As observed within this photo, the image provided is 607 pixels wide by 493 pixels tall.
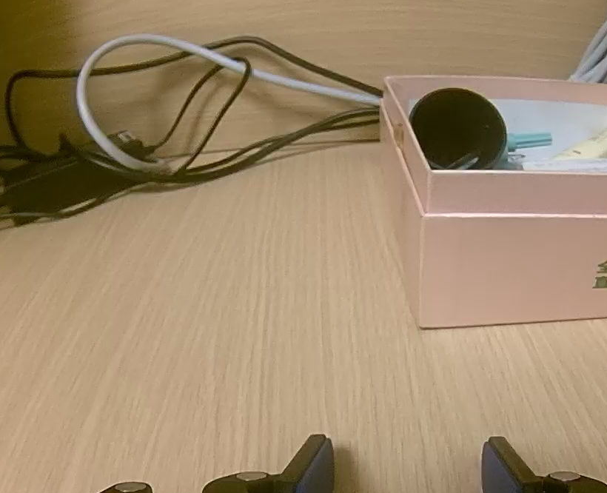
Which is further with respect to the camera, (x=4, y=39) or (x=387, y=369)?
(x=4, y=39)

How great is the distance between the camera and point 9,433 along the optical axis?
0.19m

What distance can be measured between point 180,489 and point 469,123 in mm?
210

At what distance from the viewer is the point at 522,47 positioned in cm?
40.6

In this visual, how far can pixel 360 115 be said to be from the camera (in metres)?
0.43

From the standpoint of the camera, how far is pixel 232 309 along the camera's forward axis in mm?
256

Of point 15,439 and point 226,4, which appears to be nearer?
point 15,439

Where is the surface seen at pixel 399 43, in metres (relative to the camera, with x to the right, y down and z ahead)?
(0.070, -0.163, 0.413)

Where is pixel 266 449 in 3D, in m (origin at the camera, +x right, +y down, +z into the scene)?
(-0.014, 0.068, 0.177)

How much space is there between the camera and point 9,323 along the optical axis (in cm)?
26.5

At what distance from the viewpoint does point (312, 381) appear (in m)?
0.20

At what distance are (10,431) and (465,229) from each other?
199 mm

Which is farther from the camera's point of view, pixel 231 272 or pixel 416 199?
pixel 231 272

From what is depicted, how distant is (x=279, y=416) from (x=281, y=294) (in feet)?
0.27

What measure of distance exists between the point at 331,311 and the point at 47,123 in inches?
13.71

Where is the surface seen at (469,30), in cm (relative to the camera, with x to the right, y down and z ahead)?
(12.6, -17.7, 40.4)

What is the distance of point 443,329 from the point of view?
224 millimetres

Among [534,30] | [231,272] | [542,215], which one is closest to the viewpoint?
[542,215]

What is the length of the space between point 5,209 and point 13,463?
0.866 feet

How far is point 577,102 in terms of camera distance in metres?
0.36

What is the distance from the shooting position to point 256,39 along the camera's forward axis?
0.41m

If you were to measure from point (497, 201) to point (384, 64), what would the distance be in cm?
26.0

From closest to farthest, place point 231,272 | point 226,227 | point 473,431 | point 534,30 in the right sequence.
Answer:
point 473,431 < point 231,272 < point 226,227 < point 534,30
